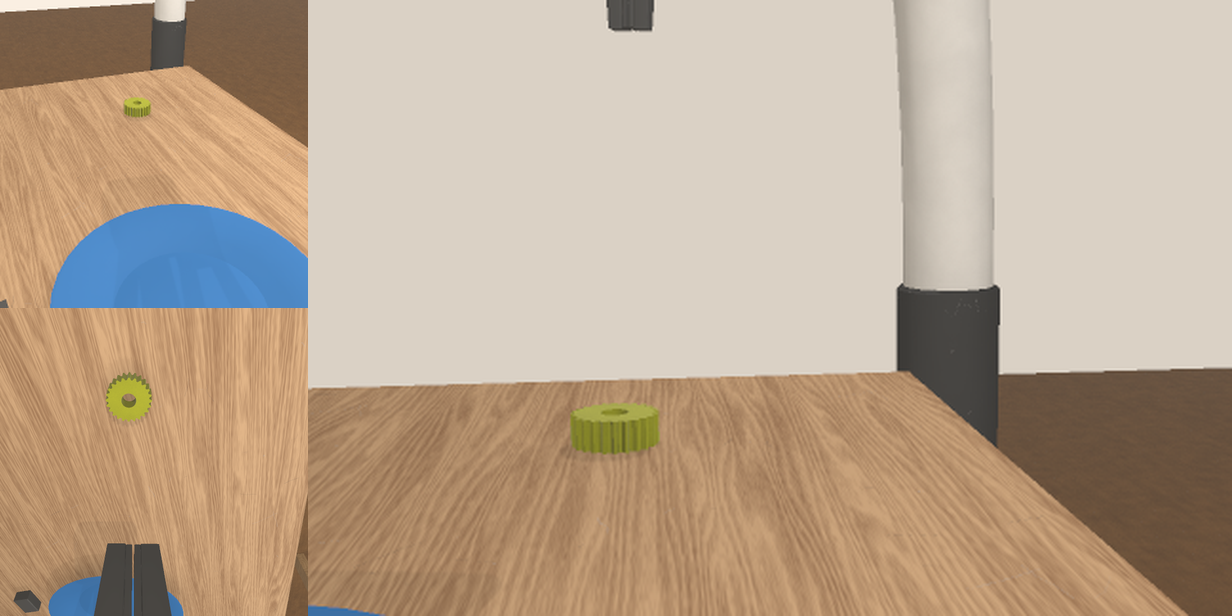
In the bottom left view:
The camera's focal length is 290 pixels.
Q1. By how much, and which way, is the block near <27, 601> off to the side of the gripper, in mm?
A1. Left by 170 millimeters

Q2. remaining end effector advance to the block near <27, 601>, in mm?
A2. Around 186 millimeters

